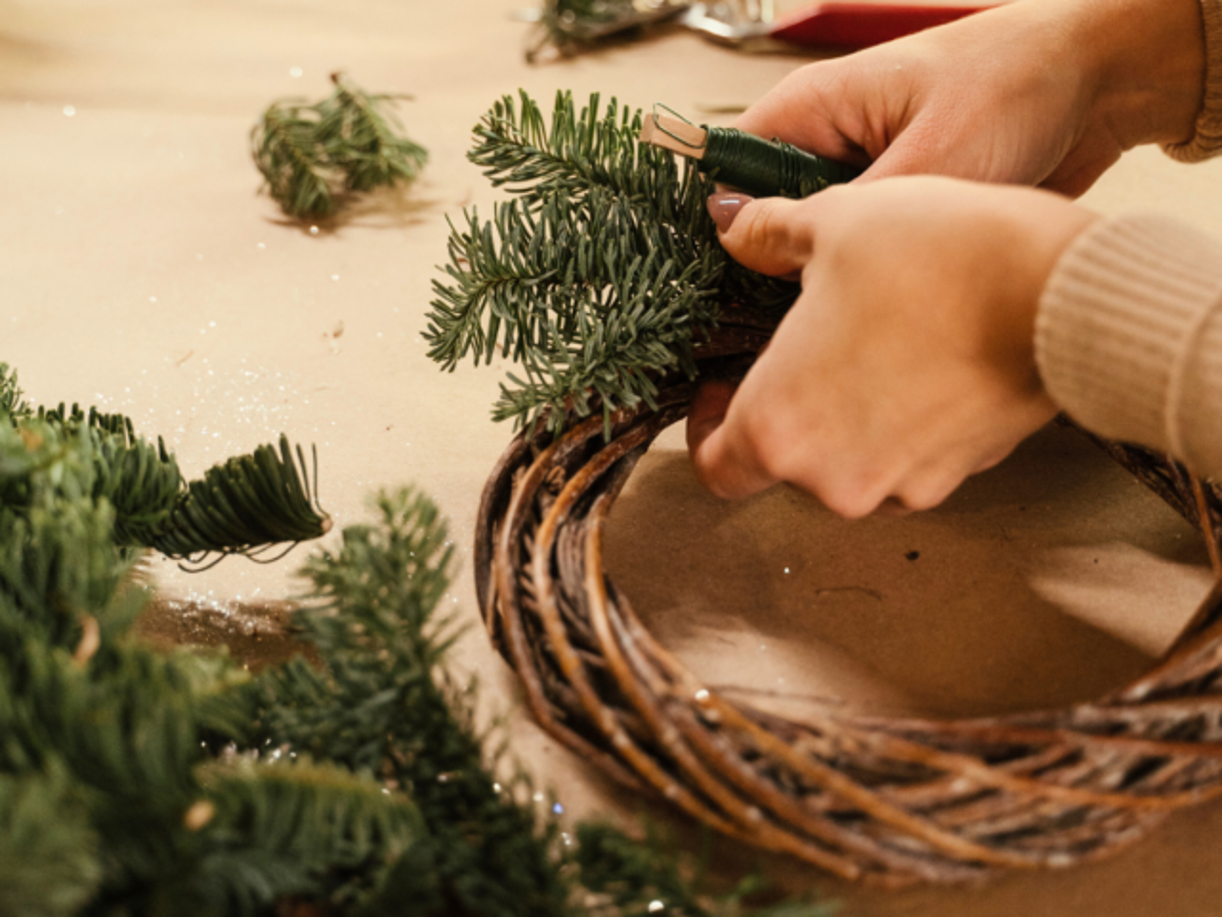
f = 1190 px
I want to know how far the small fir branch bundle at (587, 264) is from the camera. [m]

approx. 0.291 metres

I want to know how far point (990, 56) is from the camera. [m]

approx. 0.313 metres

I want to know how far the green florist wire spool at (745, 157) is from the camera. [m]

approx. 0.294 metres

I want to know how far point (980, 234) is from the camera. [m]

approx. 0.236 metres

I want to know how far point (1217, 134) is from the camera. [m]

approx. 0.348 metres

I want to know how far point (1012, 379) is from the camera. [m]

approx. 0.249 metres

